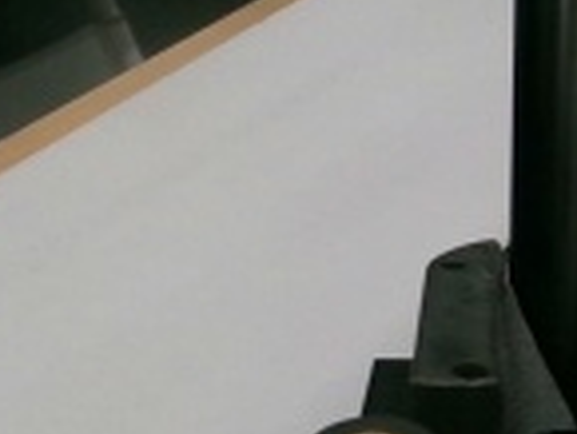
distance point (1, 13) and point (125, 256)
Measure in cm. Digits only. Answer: 154.5
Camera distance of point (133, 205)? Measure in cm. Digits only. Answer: 35.9
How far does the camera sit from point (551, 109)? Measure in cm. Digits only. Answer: 8.3
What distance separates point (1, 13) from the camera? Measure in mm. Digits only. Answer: 1753
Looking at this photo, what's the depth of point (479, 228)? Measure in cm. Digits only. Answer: 26.9
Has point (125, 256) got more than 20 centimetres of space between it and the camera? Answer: Yes.
